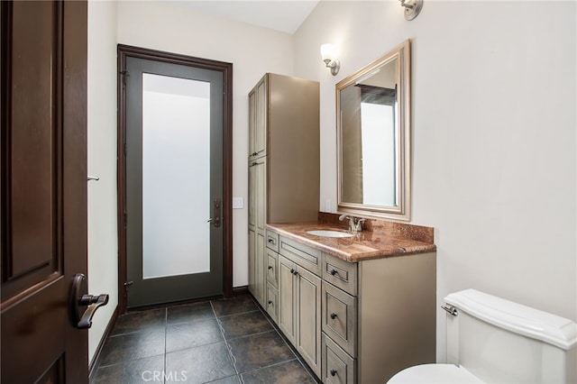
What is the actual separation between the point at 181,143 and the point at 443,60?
2.40m

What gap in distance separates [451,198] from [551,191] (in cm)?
44

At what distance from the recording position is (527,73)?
1194mm

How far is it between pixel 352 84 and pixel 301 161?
2.73 ft

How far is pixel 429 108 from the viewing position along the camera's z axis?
1.64 metres

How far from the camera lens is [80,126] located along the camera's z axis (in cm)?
72

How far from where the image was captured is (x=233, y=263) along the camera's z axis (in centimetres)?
312

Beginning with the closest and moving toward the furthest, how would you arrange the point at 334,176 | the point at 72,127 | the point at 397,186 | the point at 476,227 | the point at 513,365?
the point at 72,127 < the point at 513,365 < the point at 476,227 < the point at 397,186 < the point at 334,176

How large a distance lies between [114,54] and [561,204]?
3.27 m

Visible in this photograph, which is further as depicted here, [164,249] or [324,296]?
[164,249]

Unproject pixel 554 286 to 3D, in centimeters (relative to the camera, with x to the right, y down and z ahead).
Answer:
(105, 37, 112)

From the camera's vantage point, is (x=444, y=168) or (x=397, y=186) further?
(x=397, y=186)

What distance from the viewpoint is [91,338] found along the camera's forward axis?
1.80 meters

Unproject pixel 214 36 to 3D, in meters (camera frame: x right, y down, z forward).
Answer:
(-0.81, -1.69, 3.06)

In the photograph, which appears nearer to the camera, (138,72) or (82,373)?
(82,373)

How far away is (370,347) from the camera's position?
140 cm

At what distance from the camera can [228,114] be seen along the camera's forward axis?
3.03 meters

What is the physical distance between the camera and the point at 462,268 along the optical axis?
1.46 meters

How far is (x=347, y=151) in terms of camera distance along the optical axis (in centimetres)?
238

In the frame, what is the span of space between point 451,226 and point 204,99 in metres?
2.59

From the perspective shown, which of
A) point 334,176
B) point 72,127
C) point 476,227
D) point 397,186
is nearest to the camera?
point 72,127

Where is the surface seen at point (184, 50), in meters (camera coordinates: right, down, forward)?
(-1.08, -1.47, 2.93)

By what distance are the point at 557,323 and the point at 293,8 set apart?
3149 mm
